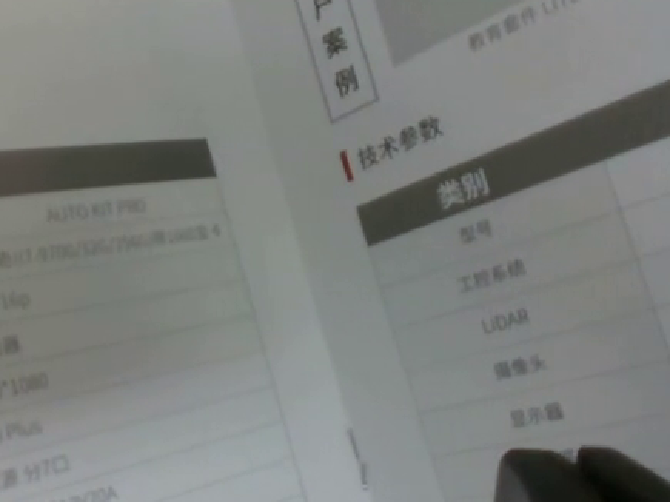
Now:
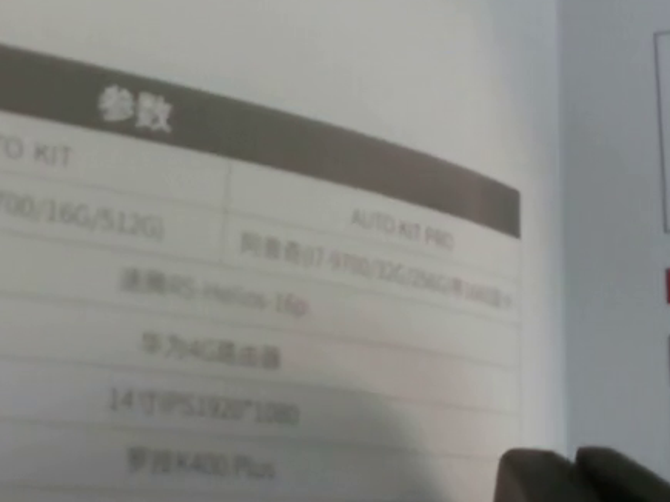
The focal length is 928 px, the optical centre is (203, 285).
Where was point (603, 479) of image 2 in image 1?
on the gripper
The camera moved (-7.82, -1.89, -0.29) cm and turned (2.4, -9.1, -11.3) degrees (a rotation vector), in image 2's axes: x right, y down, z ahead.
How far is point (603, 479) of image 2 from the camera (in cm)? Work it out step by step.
Same point in image 1: it moves with the camera, so can't triangulate
Estimated depth ≈ 10.1 cm
